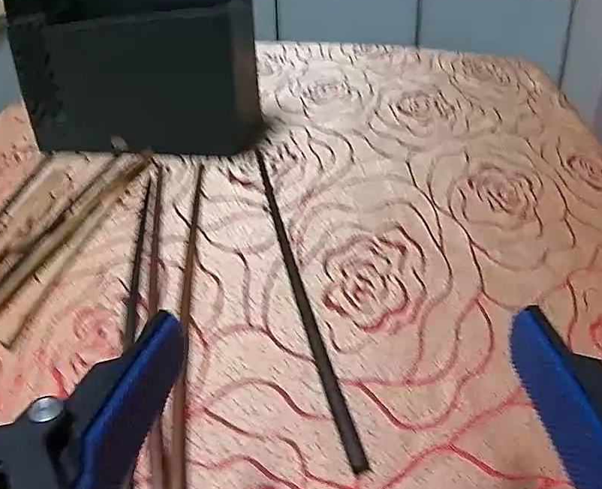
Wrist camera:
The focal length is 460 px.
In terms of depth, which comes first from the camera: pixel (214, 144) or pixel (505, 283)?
Pixel (505, 283)
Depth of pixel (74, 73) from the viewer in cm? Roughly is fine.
About 32 cm
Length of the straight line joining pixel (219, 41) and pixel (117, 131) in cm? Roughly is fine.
About 12 cm
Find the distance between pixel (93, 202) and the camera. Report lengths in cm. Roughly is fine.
About 31 cm
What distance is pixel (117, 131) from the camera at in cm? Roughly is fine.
About 35 cm
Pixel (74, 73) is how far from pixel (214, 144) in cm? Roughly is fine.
About 13 cm
